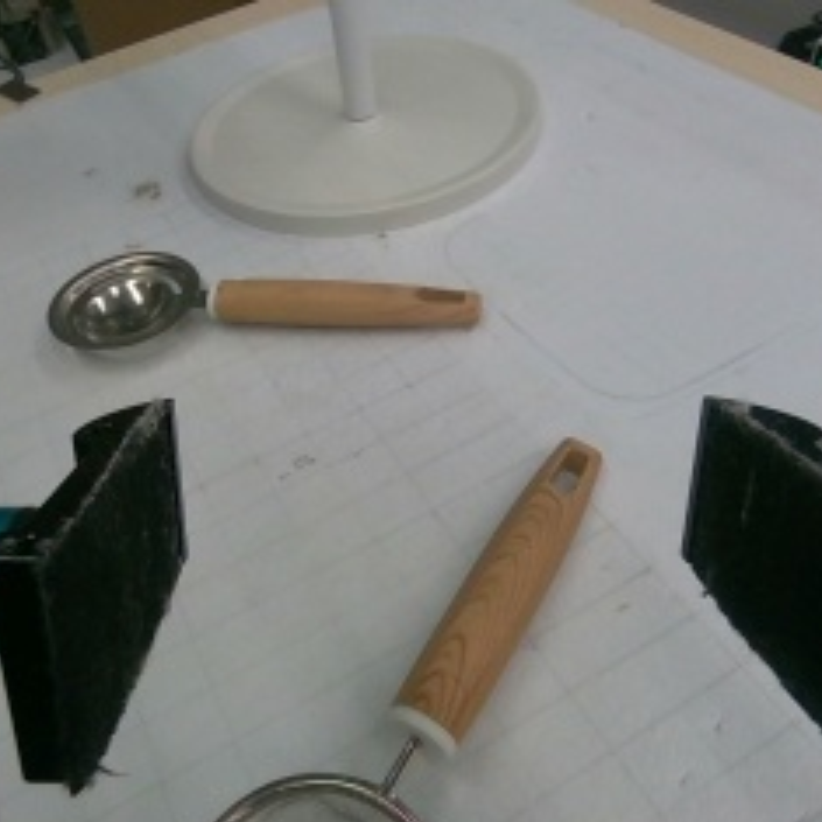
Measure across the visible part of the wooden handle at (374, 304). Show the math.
Physical span ≈ 12.0 cm
Edge pixels: (211, 304), (480, 304)
Span in the image = 480 - 211 = 269 px
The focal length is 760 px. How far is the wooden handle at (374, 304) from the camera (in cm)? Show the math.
Depth = focal length · physical span / span in the image = 760 · 12.0 / 269 = 33.9 cm
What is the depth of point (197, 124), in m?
0.500
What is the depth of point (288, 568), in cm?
26.9
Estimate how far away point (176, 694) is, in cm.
24.4
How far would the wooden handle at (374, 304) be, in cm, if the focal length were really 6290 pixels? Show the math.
Depth = focal length · physical span / span in the image = 6290 · 12.0 / 269 = 280.6 cm
